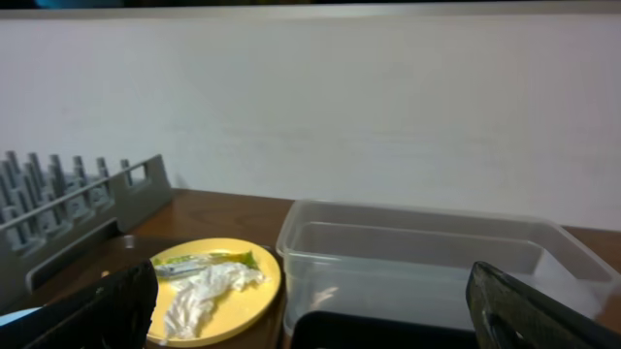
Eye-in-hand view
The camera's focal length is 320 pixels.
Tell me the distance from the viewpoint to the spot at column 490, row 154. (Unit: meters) Around 0.563 meters
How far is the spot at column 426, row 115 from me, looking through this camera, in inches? Around 22.2 inches
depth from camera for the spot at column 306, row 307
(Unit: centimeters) Around 33.7 centimeters
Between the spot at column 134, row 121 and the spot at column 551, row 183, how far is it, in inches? Around 32.7 inches
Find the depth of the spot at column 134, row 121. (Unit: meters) Around 0.677 meters
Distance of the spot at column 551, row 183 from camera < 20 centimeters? No
